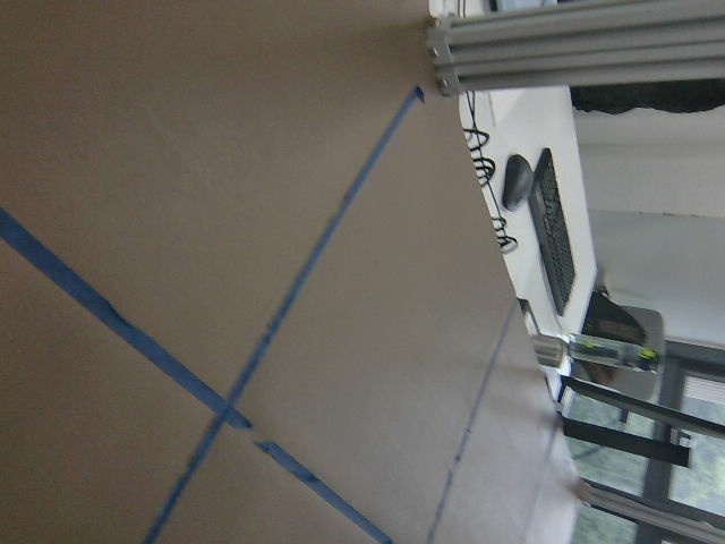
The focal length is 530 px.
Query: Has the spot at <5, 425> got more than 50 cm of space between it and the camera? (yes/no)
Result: no
